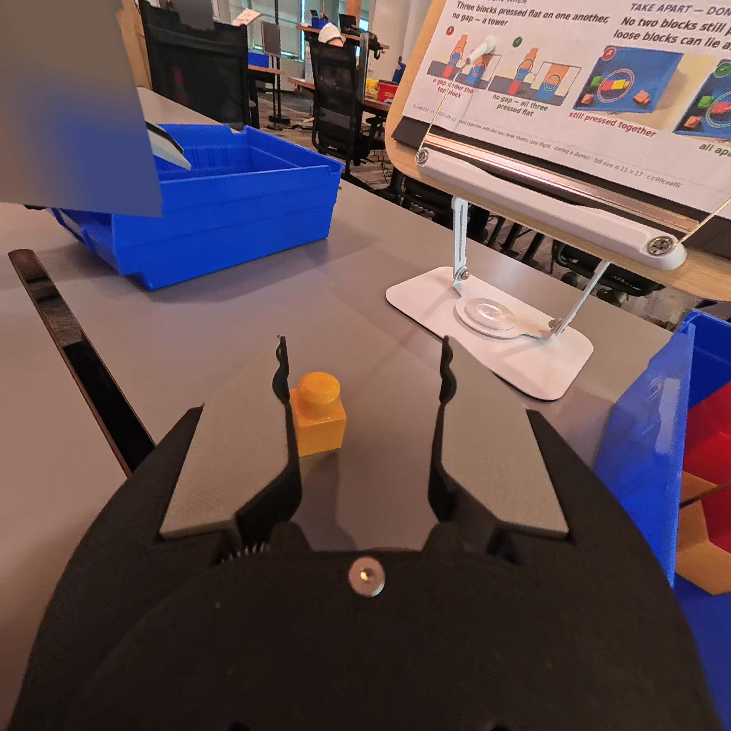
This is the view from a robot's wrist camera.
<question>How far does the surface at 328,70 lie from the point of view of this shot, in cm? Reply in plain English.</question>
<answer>The surface at 328,70 has a depth from the camera of 228.4 centimetres.</answer>
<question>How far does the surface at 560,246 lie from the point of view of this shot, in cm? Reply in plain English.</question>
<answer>The surface at 560,246 has a depth from the camera of 161.6 centimetres.</answer>
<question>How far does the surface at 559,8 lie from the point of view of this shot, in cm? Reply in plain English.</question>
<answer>The surface at 559,8 has a depth from the camera of 21.7 centimetres.</answer>
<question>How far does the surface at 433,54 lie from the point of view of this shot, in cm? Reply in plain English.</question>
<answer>The surface at 433,54 has a depth from the camera of 27.0 centimetres.</answer>
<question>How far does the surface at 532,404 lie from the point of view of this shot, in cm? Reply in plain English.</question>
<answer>The surface at 532,404 has a depth from the camera of 28.8 centimetres.</answer>
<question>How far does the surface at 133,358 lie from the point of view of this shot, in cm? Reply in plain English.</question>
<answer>The surface at 133,358 has a depth from the camera of 25.2 centimetres.</answer>
